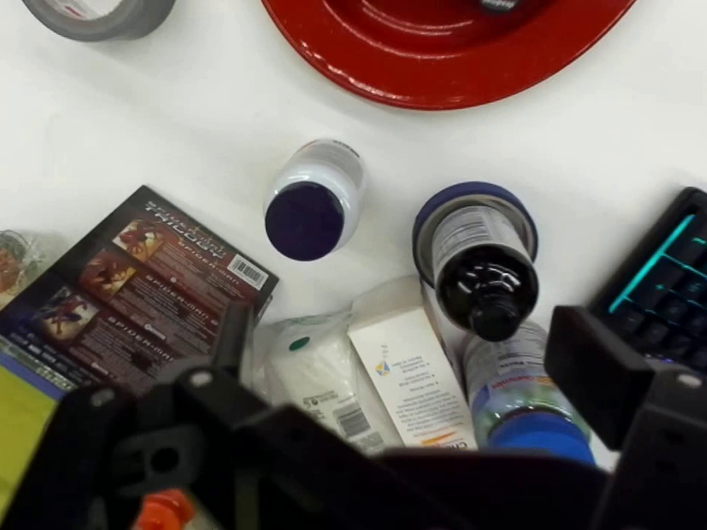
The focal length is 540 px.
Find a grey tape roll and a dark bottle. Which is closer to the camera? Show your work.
Grey tape roll: at (129, 26), depth ≈ 37.3 cm
Dark bottle: at (483, 267), depth ≈ 33.8 cm
Depths: 33.8 < 37.3
Closer: dark bottle
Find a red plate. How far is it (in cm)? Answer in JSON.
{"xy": [421, 54], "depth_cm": 38.2}
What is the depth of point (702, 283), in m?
0.40
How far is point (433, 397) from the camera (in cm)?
43.7
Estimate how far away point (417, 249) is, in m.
0.43
